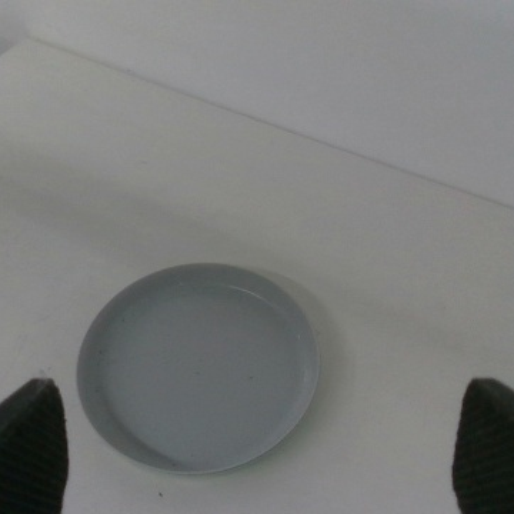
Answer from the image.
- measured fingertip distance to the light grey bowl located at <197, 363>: 40 centimetres
